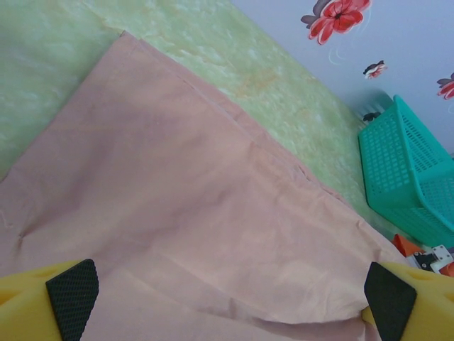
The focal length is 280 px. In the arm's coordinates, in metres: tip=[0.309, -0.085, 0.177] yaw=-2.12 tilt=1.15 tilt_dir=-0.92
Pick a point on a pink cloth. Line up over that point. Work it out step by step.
Pink cloth: pixel (215, 239)
Spot straight below the gripper: (92, 290)
Offset right in the image ≈ 0.111 m
Offset up in the image ≈ 0.058 m
Image right, in the arm's axes = (cos(yaw), sin(yaw)) = (cos(-2.12), sin(-2.12)) = (-0.522, -0.853)
Image up, in the arm's axes = (-sin(yaw), cos(yaw)) = (0.853, -0.522)
Move = offset right × image right + offset up × image up = 0.111 × (-0.522, -0.853) + 0.058 × (0.853, -0.522) = (-0.008, -0.125) m
Goal = tip + move = (0.309, -0.085) + (-0.008, -0.125) = (0.301, -0.210) m
Length of the move = √((-0.008)² + (-0.125)²) = 0.125 m
Already lined up (within 0.02 m)? 0.125 ≥ 0.02, so no
